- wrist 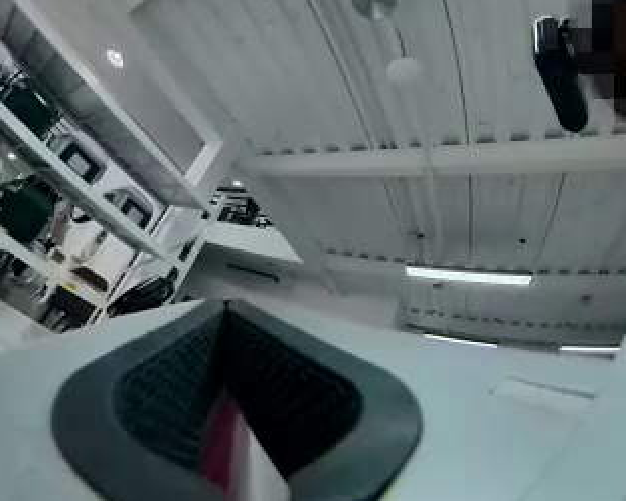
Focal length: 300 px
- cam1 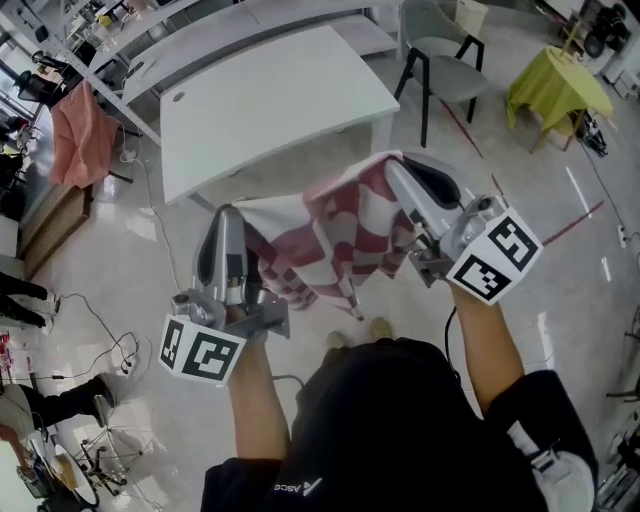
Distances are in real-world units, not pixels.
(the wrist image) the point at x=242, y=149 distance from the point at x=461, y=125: 1.96 meters
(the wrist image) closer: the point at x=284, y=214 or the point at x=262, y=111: The point at x=262, y=111
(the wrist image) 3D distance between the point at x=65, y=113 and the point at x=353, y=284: 4.67 meters
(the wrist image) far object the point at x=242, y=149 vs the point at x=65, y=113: The point at x=242, y=149
